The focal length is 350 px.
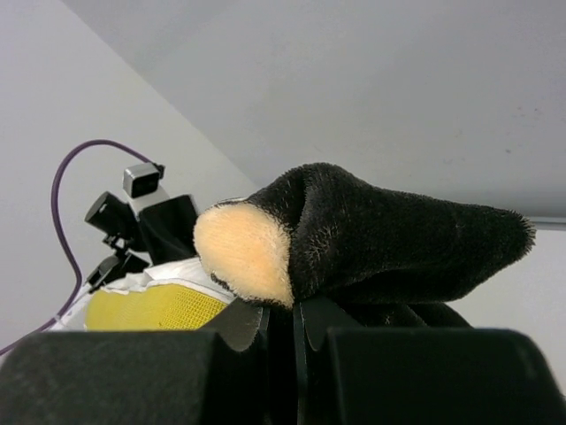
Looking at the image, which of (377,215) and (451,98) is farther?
(451,98)

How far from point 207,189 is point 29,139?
439mm

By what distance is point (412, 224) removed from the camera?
11.6cm

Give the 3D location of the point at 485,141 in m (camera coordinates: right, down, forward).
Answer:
(0.323, -0.120, 0.561)

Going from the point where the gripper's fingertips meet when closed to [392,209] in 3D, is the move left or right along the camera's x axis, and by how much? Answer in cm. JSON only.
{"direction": "right", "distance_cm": 3.7}

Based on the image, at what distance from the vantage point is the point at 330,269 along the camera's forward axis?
0.102m

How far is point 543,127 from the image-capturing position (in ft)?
1.616

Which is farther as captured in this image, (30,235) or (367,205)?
(30,235)

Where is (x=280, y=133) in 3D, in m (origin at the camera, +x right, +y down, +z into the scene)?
(-0.015, -0.192, 0.821)

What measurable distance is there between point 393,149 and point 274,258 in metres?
0.637

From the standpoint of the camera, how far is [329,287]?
0.107 m

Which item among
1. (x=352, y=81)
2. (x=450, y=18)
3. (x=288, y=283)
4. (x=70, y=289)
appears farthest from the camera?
(x=70, y=289)

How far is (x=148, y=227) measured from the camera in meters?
0.451

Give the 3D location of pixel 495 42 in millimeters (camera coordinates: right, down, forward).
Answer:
(259, -213, 427)

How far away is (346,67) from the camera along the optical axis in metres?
0.570

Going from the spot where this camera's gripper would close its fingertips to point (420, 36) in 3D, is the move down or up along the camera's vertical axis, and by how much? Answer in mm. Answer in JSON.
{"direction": "up", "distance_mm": 264}

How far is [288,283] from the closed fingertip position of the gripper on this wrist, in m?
0.052

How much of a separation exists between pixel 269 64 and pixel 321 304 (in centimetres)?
63.3

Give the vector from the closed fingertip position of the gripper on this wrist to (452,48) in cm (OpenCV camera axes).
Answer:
(22.2, -24.5, 31.0)

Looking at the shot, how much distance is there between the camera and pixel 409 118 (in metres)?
0.598

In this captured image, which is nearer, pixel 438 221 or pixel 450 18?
pixel 438 221

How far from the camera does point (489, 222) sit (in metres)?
0.127

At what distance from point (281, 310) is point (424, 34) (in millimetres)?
488

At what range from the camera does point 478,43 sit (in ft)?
1.436

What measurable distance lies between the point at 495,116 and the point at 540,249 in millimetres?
242

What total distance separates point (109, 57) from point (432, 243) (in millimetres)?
968

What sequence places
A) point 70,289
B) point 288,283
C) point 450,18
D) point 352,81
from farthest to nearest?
point 70,289
point 352,81
point 450,18
point 288,283
